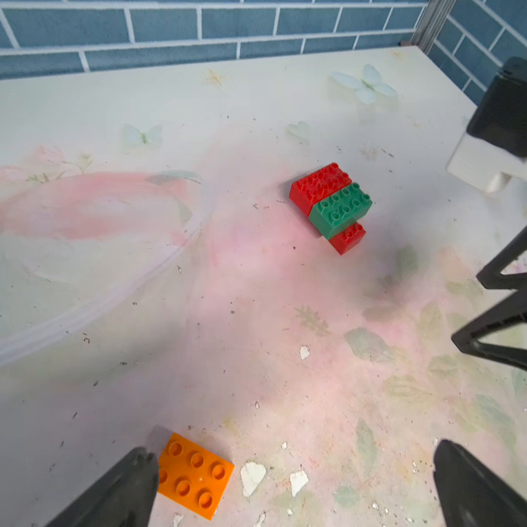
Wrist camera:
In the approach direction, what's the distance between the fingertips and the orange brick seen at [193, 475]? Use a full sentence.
The approach-axis offset between the TCP and the orange brick seen at [193, 475] is 6 centimeters.
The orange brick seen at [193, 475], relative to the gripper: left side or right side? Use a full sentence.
The lateral correction needed for the orange brick seen at [193, 475] is to the left.
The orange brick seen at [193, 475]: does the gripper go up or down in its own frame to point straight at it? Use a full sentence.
In the tool frame, the vertical direction toward the orange brick seen at [193, 475] is down.
